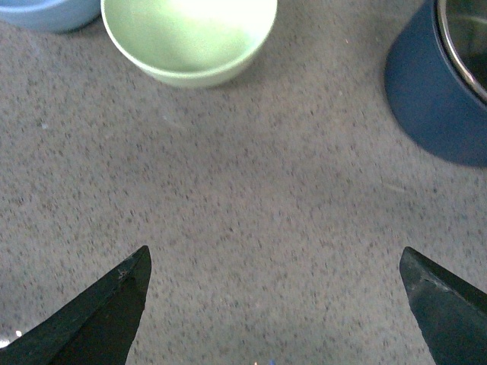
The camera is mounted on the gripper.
Q1. Gripper-to-green bowl at (190, 43) alignment offset, please.
A1. Left: 5.9 cm and up: 4.4 cm.

Q2. What is the two-direction offset between the gripper axis and the dark navy pot at (420, 104)?
A2. Right: 13.0 cm and up: 0.7 cm.

Q3. how far ahead of the gripper tips is the green bowl at (190, 43) along its axis
A3. 23.8 cm.

Q4. Approach-axis distance from fingertips to the dark navy pot at (420, 104), please.
A4. 16.1 cm.

